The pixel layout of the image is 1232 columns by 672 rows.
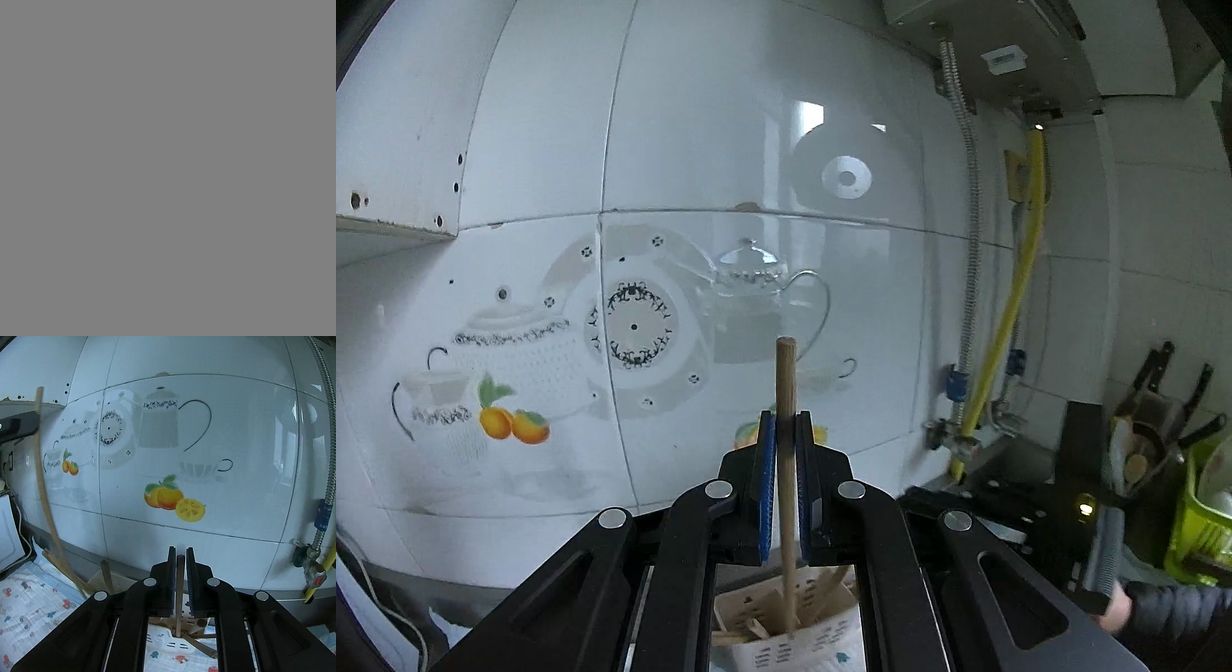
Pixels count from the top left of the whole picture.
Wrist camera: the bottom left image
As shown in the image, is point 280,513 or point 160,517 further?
point 160,517

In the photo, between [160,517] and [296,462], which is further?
[160,517]

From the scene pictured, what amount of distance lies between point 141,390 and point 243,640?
0.304 metres

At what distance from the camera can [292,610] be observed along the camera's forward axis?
0.647ft

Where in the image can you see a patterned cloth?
(12, 615)

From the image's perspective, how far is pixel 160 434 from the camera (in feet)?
0.735

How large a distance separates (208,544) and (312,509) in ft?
0.614

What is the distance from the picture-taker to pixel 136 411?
0.226 meters

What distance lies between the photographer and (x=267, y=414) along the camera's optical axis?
16.6 cm

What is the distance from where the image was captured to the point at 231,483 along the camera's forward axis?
0.211 meters

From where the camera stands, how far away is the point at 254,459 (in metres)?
0.191

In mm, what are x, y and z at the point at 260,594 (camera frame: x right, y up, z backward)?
(45, -45, -60)

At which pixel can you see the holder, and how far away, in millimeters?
(165, 638), 174 millimeters

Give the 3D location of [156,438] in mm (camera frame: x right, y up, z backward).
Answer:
(-18, 99, -228)

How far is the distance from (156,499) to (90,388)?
0.906 feet

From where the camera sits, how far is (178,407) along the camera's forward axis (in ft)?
0.671

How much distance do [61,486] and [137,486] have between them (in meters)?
0.224

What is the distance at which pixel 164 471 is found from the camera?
9.35 inches

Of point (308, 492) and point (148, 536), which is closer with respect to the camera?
point (308, 492)
